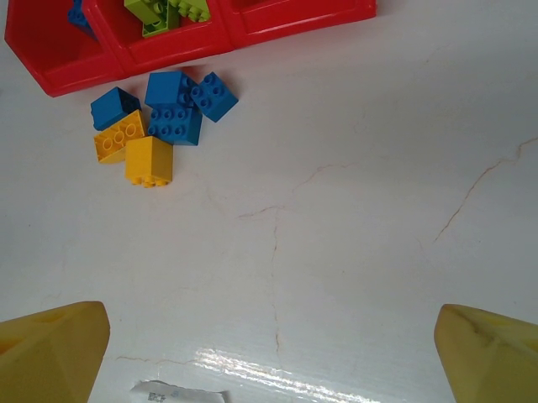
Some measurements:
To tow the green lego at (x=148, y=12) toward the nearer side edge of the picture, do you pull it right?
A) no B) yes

A) no

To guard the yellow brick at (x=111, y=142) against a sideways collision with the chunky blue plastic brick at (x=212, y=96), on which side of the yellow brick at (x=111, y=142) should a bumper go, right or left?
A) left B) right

B) right

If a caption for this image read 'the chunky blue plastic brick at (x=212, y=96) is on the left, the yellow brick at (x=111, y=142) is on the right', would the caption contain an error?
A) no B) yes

B) yes

